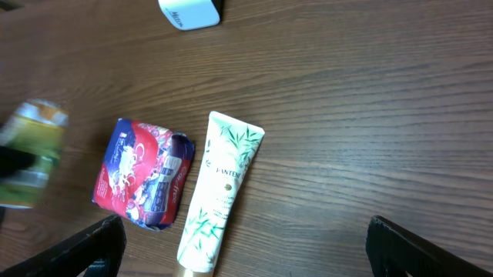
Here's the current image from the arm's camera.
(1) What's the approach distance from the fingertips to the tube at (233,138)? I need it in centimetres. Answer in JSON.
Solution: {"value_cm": 20.4}
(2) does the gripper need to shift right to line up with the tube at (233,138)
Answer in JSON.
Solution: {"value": false}
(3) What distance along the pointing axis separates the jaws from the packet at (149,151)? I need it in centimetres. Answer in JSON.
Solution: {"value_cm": 21.7}
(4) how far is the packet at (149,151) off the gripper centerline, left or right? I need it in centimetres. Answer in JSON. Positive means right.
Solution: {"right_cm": -12.5}
